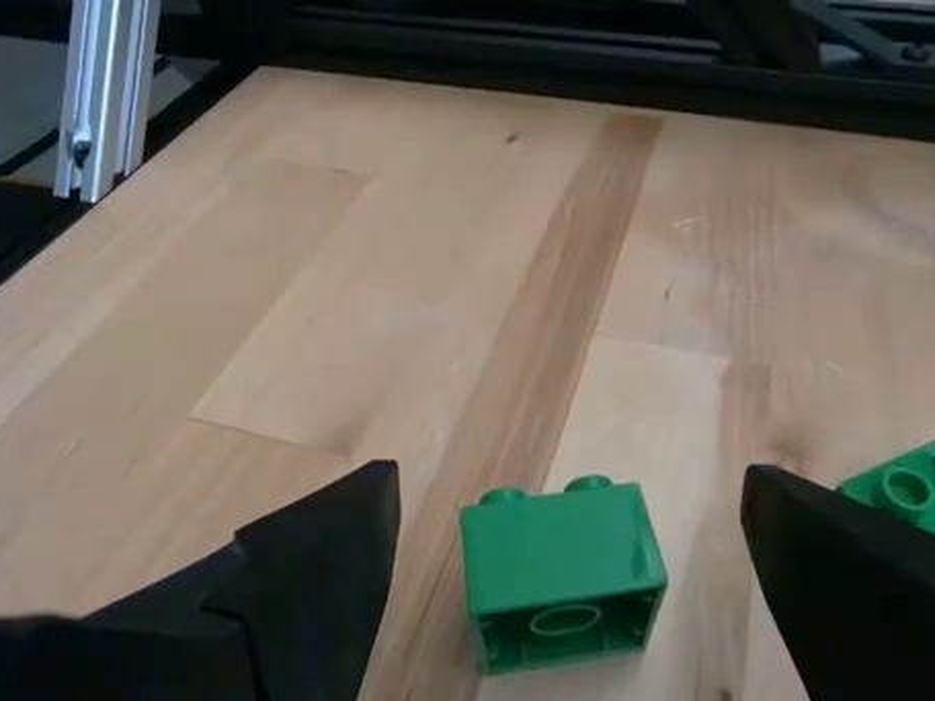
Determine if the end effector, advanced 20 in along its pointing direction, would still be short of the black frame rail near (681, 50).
No

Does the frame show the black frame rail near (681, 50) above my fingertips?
Yes

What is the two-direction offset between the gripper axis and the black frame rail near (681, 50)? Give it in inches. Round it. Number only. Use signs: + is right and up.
(+2, +3)

